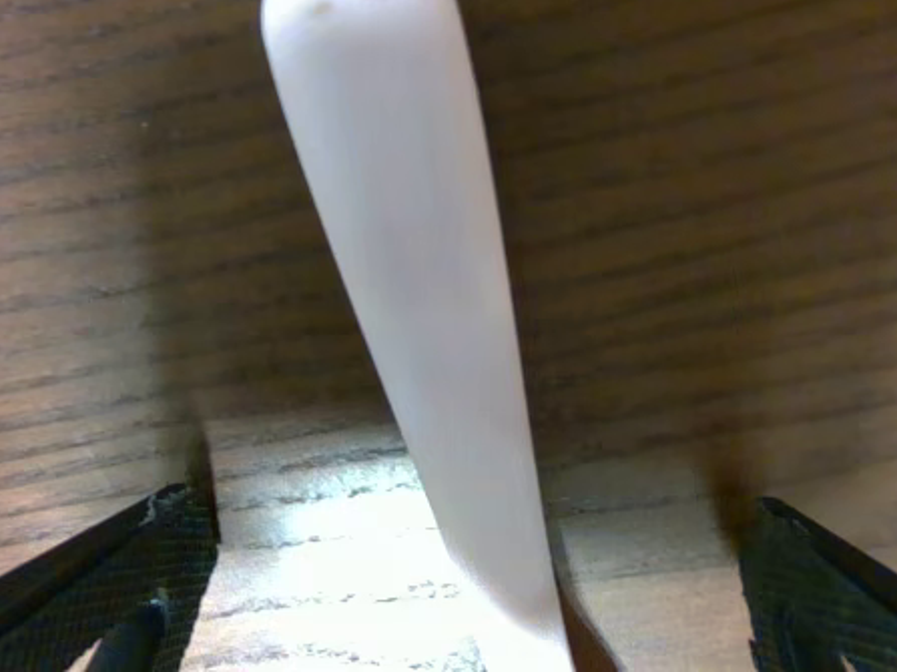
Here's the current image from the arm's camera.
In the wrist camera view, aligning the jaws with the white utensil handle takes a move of 0.012 m left and 0.071 m up.
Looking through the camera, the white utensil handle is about 0.073 m away.
